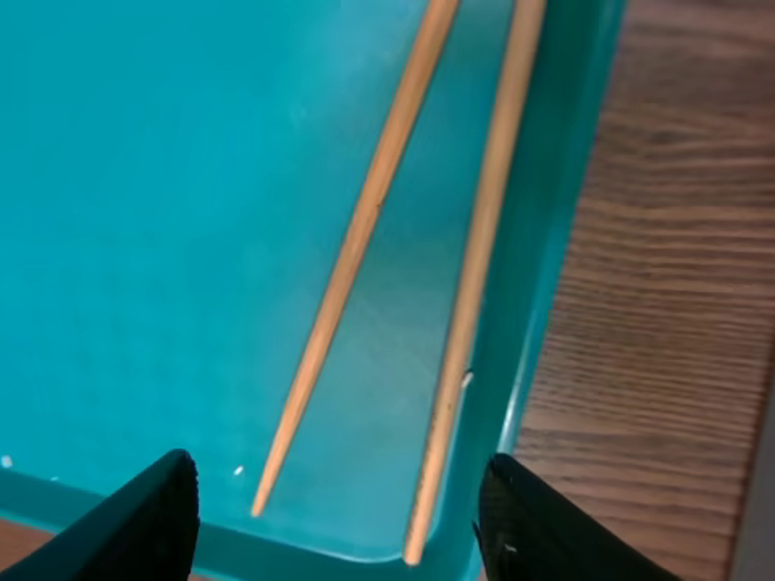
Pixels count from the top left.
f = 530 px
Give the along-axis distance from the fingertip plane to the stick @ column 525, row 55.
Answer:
Approx. 0.065 m.
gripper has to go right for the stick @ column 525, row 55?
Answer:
yes
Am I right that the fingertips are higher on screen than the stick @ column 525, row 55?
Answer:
No.
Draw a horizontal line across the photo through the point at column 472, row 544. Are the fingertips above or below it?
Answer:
Above.
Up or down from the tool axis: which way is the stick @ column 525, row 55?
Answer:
Up.
